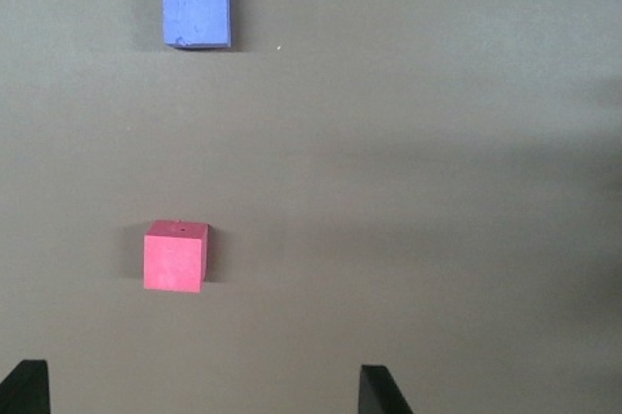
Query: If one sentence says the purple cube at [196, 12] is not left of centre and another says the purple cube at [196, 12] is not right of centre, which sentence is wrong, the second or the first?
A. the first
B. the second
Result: A
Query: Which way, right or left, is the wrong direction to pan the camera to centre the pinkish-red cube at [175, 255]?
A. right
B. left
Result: A
